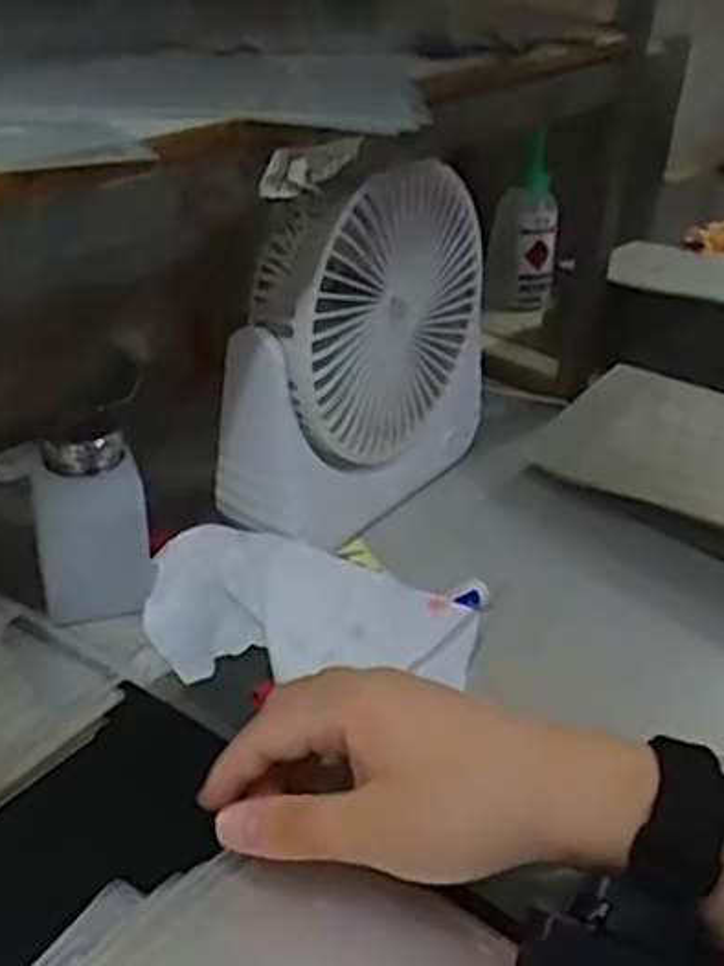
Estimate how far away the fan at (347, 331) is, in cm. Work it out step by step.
Endpoints: (350, 192), (347, 540)
Actual size: about 19.5 cm
Apparent size = sqrt((350 - 347)^2 + (540 - 192)^2) = 348 px
Focal length: about 1060 px
Depth = focal length * actual size / apparent size = 1060 * 19.5 / 348 = 59.4 cm
